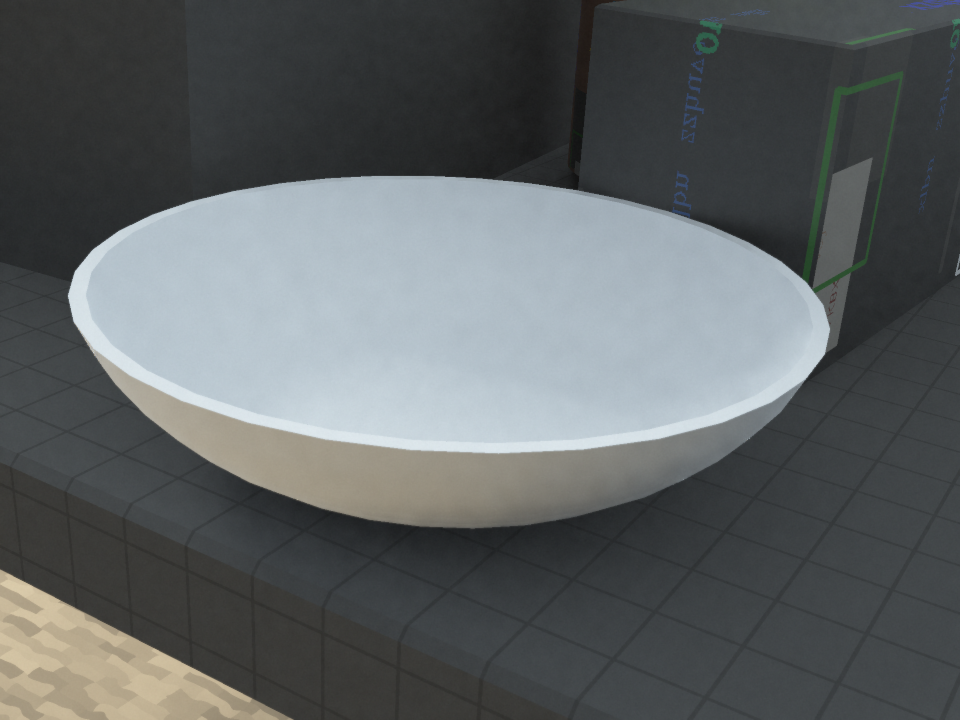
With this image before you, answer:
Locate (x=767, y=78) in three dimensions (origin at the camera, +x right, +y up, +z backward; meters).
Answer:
(0.061, 0.060, -0.261)

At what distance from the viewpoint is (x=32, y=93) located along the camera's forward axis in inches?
11.83

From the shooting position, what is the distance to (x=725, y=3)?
29.5cm

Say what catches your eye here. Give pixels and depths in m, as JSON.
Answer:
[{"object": "bowl", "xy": [447, 343], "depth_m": 0.284}]

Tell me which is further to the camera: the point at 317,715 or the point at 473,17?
the point at 473,17

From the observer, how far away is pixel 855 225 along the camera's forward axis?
0.911ft

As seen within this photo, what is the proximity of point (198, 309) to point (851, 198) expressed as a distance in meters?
0.144

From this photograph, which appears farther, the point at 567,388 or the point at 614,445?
the point at 567,388

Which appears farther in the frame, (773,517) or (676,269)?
(676,269)

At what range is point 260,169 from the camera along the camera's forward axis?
0.308 meters

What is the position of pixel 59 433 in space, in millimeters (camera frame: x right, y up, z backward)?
(-83, -14, -243)

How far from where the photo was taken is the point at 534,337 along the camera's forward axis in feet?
0.931

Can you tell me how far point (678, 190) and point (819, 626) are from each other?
0.387 ft

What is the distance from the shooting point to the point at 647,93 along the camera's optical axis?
0.919 feet

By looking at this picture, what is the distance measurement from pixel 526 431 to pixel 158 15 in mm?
125

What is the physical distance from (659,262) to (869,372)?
2.31 inches

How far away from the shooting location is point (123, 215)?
30.0 centimetres

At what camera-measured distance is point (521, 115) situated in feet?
1.431
